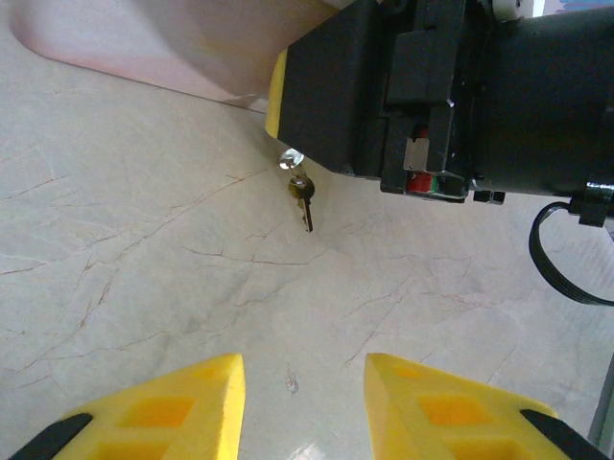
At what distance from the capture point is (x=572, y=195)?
0.359 ft

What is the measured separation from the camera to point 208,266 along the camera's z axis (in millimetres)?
152

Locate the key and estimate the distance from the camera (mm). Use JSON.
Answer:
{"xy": [303, 203], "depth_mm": 194}

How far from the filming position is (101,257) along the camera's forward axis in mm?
129

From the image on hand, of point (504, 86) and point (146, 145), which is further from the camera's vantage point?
point (146, 145)

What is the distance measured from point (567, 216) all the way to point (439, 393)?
490mm

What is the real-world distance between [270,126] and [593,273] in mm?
461

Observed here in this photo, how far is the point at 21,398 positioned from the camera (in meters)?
0.10

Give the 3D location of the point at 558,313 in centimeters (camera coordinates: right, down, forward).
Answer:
(23.4, 7.5, 33.9)

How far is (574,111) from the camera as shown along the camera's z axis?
0.10 metres

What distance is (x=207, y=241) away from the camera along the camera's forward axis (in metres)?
0.15

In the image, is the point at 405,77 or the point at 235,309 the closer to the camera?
the point at 405,77

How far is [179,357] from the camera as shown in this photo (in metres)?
0.13

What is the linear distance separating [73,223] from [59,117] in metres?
0.04

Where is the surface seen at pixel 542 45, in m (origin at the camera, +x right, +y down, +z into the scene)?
(0.066, -0.051, 0.103)

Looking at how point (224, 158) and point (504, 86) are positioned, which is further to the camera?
point (224, 158)

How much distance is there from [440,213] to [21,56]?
9.99 inches

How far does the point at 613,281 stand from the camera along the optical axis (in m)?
0.47
